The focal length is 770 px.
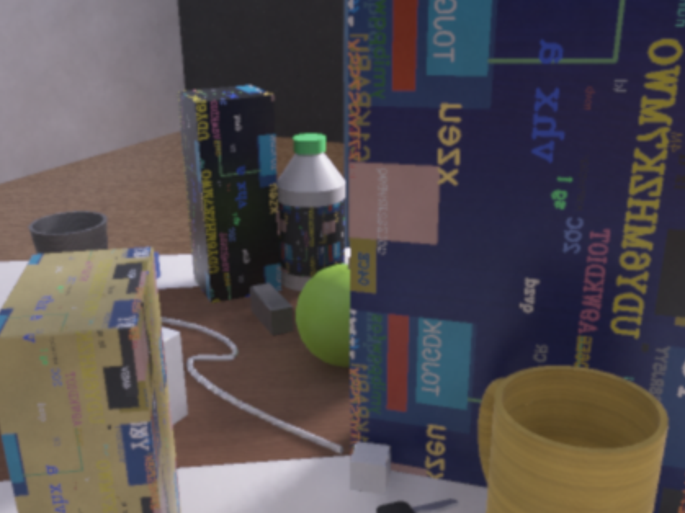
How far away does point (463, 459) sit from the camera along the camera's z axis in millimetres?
461

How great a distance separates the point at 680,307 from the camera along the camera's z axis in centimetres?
39.5

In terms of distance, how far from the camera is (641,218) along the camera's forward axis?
1.264 feet

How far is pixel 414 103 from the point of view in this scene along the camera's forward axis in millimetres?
396

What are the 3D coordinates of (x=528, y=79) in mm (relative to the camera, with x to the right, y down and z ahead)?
(89, -85, 377)

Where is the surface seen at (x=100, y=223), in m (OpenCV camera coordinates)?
(-0.221, -0.031, 0.690)

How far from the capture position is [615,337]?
40.9cm

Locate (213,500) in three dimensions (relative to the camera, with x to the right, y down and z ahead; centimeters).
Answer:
(-7.7, 14.6, 45.0)

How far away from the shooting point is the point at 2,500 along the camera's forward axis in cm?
44.8

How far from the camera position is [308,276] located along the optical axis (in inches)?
29.05

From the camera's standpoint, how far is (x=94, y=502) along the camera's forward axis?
1.013ft

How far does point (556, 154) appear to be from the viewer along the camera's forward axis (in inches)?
15.18
